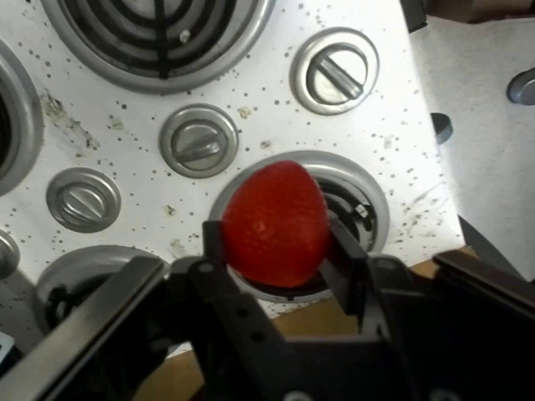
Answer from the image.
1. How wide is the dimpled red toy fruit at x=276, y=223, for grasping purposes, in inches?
Approx. 1.5 in.
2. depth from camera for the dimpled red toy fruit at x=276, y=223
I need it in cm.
Approx. 14.6 cm.
